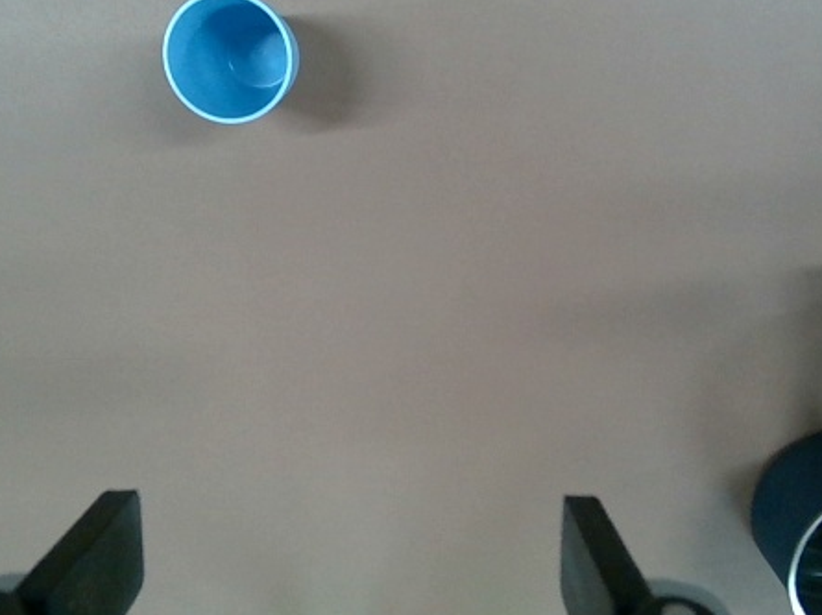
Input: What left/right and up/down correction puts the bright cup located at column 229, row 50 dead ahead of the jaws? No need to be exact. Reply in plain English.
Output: Lining the jaws up with the bright cup located at column 229, row 50 requires a translation of 115 millimeters to the left and 165 millimeters up.
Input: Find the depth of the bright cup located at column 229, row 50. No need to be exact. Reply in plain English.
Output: The range from the camera to the bright cup located at column 229, row 50 is 527 millimeters.
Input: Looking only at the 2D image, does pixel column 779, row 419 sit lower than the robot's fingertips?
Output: No.
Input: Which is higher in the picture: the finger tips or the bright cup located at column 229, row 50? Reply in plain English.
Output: In the picture, the bright cup located at column 229, row 50 appears higher than the finger tips.
